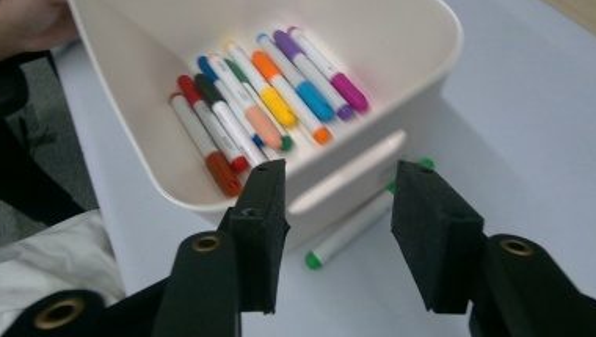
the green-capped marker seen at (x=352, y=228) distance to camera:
27.4 cm
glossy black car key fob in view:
NO
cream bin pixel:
(x=413, y=44)
